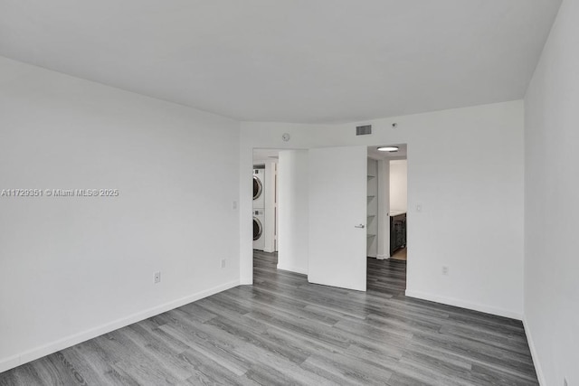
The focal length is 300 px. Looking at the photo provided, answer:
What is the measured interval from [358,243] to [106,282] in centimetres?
301

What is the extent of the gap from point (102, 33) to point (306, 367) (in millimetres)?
2776

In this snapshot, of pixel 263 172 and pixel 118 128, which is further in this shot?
pixel 263 172

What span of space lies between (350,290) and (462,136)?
2.45 metres

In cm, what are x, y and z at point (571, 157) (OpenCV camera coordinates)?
(137, -17, 144)

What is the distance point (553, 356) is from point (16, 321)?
3.75m

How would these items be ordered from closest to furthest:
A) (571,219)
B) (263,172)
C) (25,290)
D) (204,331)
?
(571,219) → (25,290) → (204,331) → (263,172)

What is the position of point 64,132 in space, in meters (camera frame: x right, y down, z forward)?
(-1.96, -0.53, 2.59)

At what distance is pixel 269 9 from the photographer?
164 cm

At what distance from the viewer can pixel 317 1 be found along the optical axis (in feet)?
5.15

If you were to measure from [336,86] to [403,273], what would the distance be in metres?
3.46

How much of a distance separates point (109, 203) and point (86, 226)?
287mm

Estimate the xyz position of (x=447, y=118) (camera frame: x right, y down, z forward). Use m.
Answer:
(1.93, -0.91, 3.62)

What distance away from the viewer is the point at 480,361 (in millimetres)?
2410

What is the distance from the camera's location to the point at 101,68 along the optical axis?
246 cm

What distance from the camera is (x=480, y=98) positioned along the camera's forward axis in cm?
317

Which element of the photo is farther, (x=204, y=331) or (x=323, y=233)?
(x=323, y=233)

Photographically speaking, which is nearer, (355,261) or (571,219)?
(571,219)

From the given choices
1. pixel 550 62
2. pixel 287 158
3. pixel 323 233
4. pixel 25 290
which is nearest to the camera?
pixel 550 62

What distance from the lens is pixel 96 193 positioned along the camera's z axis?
280 cm

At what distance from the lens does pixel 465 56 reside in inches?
87.0

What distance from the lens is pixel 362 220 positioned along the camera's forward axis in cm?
411

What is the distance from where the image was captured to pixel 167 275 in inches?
134
